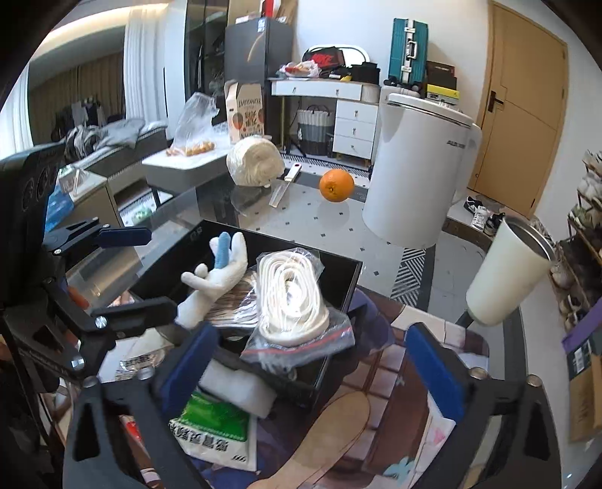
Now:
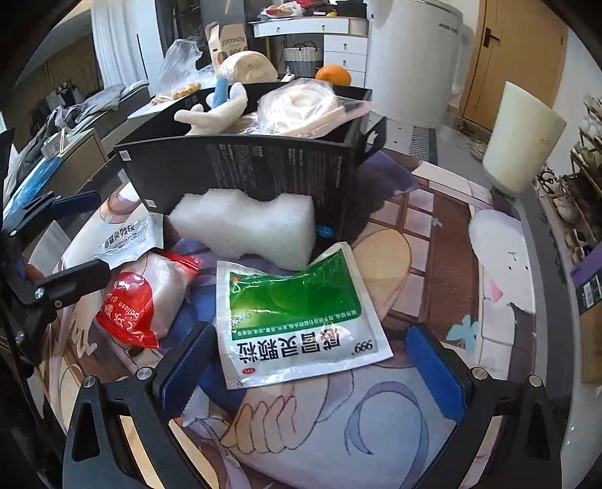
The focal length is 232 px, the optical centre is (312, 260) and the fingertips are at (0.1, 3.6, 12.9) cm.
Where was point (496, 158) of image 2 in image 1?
[479, 296]
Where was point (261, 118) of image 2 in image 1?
[258, 293]
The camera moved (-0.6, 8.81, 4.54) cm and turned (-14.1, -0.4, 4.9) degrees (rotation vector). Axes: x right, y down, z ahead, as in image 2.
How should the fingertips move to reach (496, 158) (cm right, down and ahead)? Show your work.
In image 1: (479, 296)
Lens distortion: too large to triangulate
Estimated depth ≈ 18.4 cm
Right of the camera ≈ 21.3 cm
Down from the camera ≈ -11.8 cm
From the fingertips = (right, down, depth) - fingertips = (21.3, -11.8, 18.4) - (0.1, 3.6, 12.9) = (21.2, -15.4, 5.5) cm
Between the fingers? no
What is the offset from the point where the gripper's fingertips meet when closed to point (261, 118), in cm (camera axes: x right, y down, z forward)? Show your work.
In image 1: (258, 293)
Lens distortion: too large to triangulate
Estimated depth ≈ 14.1 cm
Right of the camera ≈ -3.7 cm
Down from the camera ≈ -10.3 cm
From the fingertips = (right, down, depth) - fingertips = (-3.7, -10.3, 14.1) - (0.1, 3.6, 12.9) = (-3.8, -13.9, 1.2) cm
Between the fingers? no
